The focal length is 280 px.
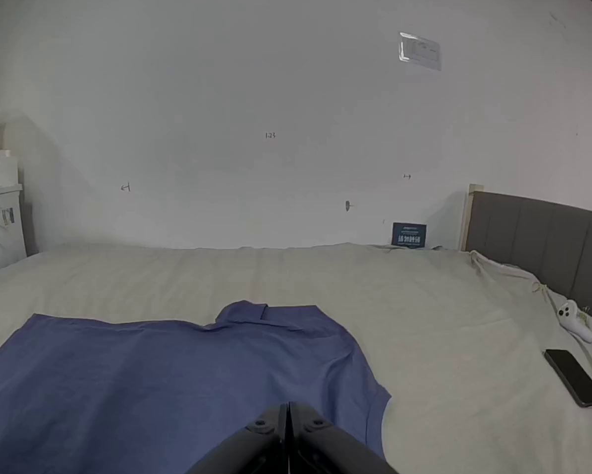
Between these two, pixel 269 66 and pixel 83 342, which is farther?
pixel 269 66

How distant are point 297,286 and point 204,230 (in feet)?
2.12

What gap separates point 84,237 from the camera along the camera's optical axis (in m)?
1.12

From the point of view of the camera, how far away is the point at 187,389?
0.31 m

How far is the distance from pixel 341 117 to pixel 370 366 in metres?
1.04

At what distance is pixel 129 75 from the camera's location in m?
1.01

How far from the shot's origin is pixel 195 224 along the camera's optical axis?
3.816 feet

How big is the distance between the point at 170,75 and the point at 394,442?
1386 mm

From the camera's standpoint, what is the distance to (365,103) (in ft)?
3.72

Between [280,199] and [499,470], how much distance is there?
43.88 inches

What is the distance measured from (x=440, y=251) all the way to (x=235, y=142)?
0.96m

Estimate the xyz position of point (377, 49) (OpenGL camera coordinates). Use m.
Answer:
(0.358, 0.861, -1.091)

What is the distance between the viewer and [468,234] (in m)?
1.15

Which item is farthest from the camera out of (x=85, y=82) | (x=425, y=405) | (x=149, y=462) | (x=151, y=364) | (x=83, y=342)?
(x=85, y=82)

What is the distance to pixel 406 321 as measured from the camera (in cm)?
51.8

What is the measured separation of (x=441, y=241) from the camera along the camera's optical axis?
1276 millimetres

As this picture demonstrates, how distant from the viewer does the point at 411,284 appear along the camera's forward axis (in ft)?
2.34

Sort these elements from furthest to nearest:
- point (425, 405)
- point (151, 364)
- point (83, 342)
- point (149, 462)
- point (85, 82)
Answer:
1. point (85, 82)
2. point (83, 342)
3. point (151, 364)
4. point (425, 405)
5. point (149, 462)

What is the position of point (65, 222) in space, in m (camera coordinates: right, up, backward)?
(-1.122, 0.119, -1.097)

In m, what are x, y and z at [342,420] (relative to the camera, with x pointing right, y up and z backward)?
(0.054, -0.202, -0.268)

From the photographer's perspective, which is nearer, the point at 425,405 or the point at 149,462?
the point at 149,462

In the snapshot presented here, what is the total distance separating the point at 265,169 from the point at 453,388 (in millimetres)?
1024

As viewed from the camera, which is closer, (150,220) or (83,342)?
(83,342)
